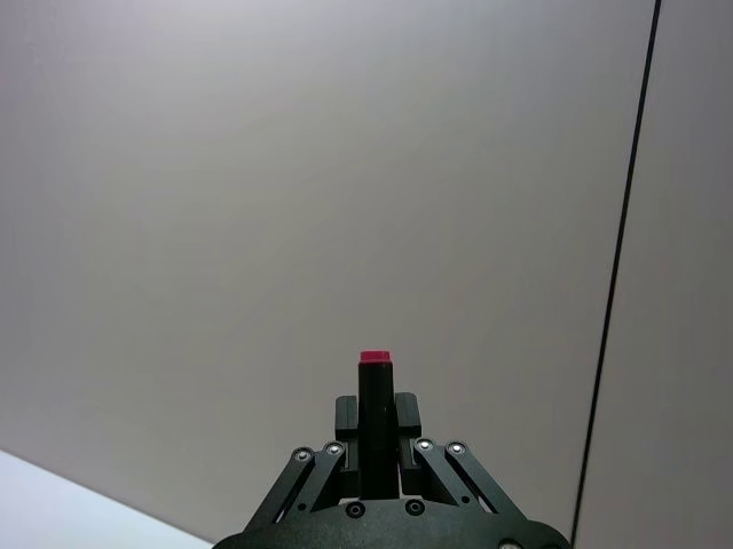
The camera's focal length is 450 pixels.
Q1. I need the depth offset of the spot at pixel x=341, y=263 relative to the spot at pixel x=553, y=108, please. Use metres. Return JSON.
A1. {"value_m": 0.070}

Q2. I need the depth offset of the spot at pixel x=23, y=229 relative to the spot at pixel x=488, y=525, please. Use metres. Return JSON.
A2. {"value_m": 0.529}

Q3. How far does the spot at pixel x=304, y=308 lie from the point of view of this shot (metres)? Return JSON.
A3. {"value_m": 0.470}

Q4. From the spot at pixel x=341, y=263, how far is the spot at pixel x=210, y=101 (metres)? Return JSON.
A4. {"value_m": 0.256}

Q5. i need the depth for the spot at pixel x=210, y=101
Use metres. Return JSON.
A5. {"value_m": 0.523}

